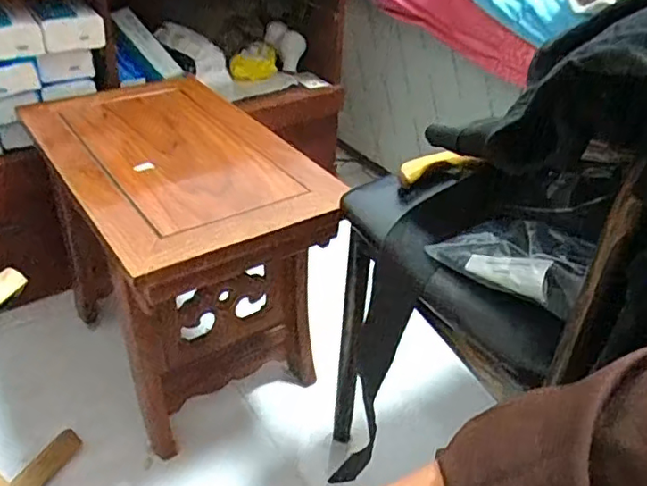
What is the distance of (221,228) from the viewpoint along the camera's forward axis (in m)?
0.643

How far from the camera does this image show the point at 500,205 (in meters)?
0.540

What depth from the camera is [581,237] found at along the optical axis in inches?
18.46

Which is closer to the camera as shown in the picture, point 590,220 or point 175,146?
point 590,220

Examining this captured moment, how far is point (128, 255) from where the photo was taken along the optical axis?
60.1 cm

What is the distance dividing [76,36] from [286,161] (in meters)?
0.401

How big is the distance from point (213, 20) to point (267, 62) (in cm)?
15.8

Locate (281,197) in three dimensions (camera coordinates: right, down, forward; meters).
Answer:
(-0.052, -0.056, 0.725)

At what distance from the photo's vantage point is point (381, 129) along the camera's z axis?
152.3 centimetres

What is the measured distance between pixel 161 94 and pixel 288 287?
381mm

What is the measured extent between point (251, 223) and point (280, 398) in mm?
411

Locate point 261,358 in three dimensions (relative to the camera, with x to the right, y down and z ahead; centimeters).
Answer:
(-9.7, 18.3, 92.5)

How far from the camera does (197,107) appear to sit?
0.919 metres

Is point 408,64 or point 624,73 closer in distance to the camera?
point 624,73

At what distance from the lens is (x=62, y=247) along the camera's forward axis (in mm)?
1007

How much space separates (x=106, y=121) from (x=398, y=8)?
65.9 cm

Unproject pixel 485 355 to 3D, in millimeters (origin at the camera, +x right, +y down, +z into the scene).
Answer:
(138, 96, 502)

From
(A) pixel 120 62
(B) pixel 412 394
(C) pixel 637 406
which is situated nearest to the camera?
(C) pixel 637 406

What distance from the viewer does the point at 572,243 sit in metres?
0.464

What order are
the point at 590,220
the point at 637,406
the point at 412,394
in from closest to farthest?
the point at 637,406 → the point at 590,220 → the point at 412,394

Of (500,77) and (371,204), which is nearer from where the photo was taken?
(371,204)

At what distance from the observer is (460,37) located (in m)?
1.123

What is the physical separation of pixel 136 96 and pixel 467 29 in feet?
2.036
